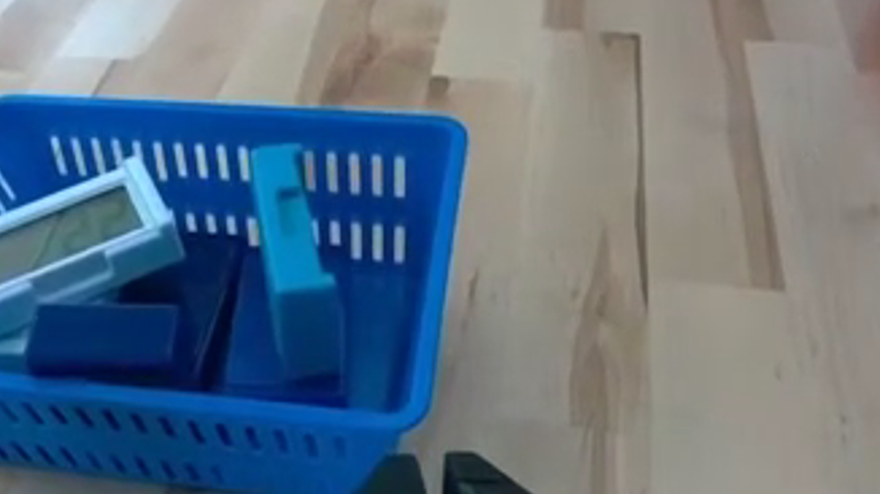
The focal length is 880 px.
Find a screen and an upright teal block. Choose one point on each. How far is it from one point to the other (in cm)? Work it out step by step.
Screen: at (58, 241), depth ~ 25.0 cm
Upright teal block: at (290, 260), depth ~ 22.8 cm
Gap in the image plane ~ 6.8 cm
Depth gap = 25.0 - 22.8 = 2.2 cm
Distance = sqrt(gap in the image plane**2 + depth gap**2) = sqrt(6.8**2 + 2.2**2) = 7.1 cm
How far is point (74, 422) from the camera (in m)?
0.214
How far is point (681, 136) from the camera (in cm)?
33.9
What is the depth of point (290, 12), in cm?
41.7
